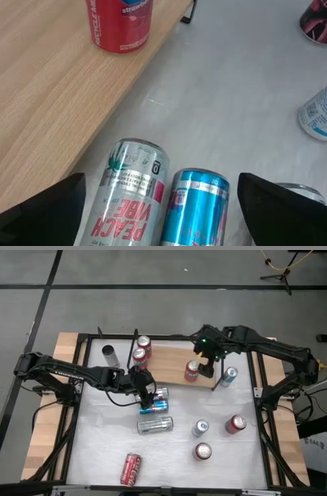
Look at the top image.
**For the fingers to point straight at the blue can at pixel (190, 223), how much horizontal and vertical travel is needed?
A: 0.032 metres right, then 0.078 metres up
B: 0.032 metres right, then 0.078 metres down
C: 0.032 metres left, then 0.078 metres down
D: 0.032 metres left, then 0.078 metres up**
B

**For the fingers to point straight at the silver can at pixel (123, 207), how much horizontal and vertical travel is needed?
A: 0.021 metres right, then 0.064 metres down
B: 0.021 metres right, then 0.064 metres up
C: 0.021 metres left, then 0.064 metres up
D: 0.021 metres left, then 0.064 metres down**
D

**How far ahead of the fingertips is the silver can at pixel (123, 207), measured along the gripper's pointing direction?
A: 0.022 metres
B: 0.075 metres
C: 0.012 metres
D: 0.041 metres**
B

